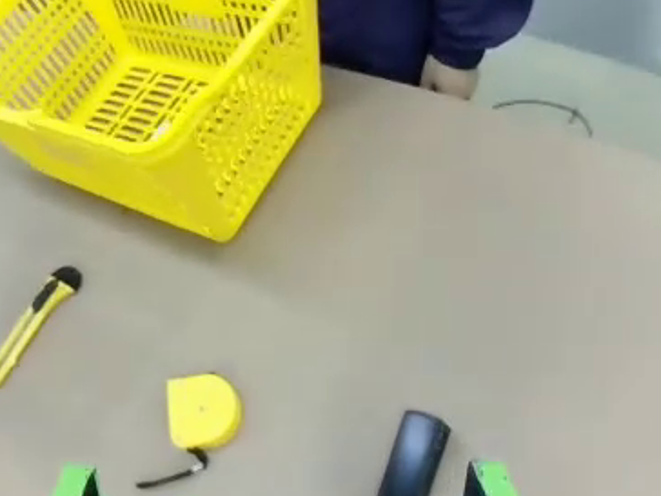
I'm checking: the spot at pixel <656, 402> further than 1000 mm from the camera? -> no
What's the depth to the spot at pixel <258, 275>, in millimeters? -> 583 mm
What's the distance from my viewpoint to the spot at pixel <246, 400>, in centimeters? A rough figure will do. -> 53 cm
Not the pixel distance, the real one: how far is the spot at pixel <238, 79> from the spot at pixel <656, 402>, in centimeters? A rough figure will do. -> 40 cm
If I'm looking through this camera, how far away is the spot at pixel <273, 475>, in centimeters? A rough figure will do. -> 49 cm
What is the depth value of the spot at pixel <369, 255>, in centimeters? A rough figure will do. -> 57 cm
